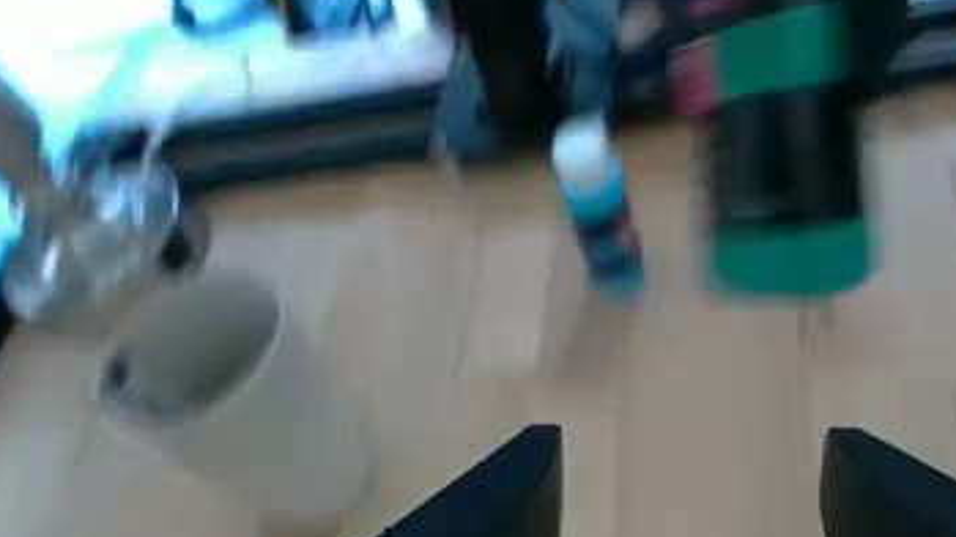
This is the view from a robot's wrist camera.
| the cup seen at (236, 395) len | 5.1 inches |
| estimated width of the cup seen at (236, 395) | 2.9 inches |
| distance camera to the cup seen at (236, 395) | 13.7 inches |
